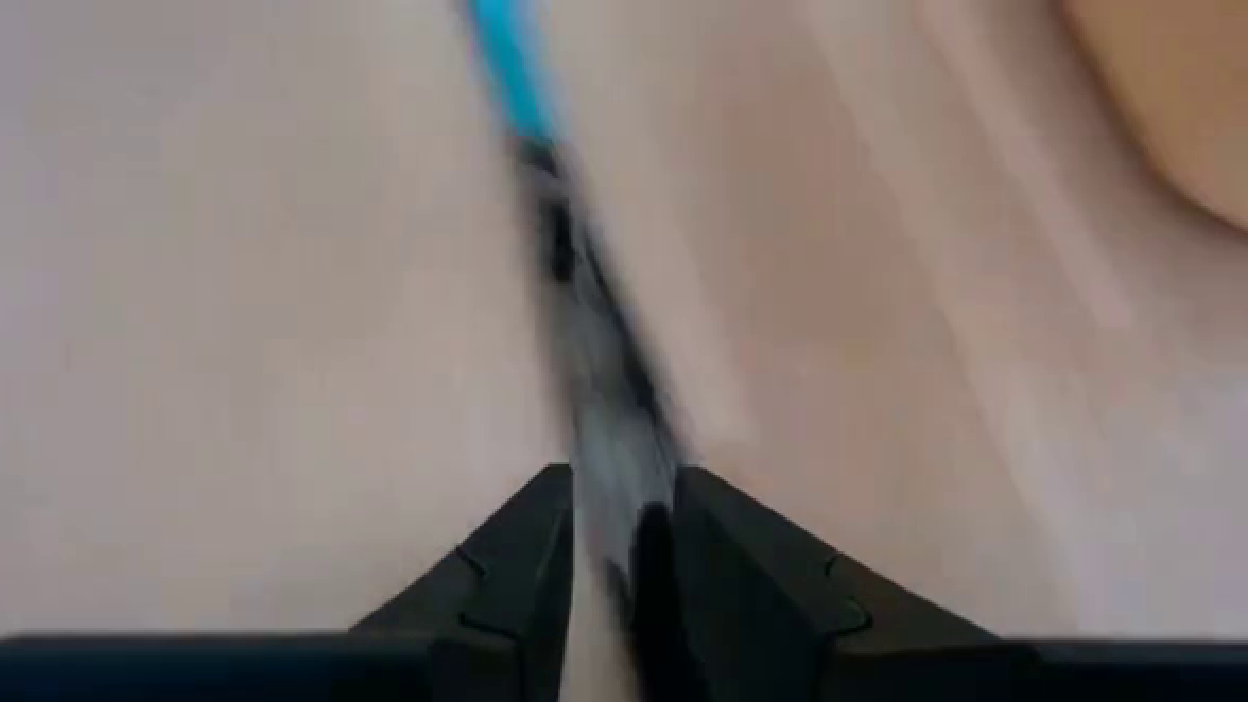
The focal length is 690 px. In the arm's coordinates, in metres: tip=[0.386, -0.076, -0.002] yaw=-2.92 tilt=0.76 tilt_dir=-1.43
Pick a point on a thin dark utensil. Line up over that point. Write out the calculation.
Thin dark utensil: at (591, 363)
Spot straight below the gripper: (617, 513)
Offset right in the image ≈ -0.005 m
Offset up in the image ≈ 0.029 m
Image right, in the arm's axes = (cos(yaw), sin(yaw)) = (cos(-2.92), sin(-2.92)) = (-0.976, -0.220)
Image up, in the arm's axes = (-sin(yaw), cos(yaw)) = (0.220, -0.976)
Move = offset right × image right + offset up × image up = -0.005 × (-0.976, -0.220) + 0.029 × (0.220, -0.976) = (0.011, -0.027) m
Target = tip + move = (0.386, -0.076) + (0.011, -0.027) = (0.397, -0.103) m
Length of the move = √(0.011² + (-0.027)²) = 0.029 m
Already lined up (within 0.02 m)? 0.029 ≥ 0.02, so no
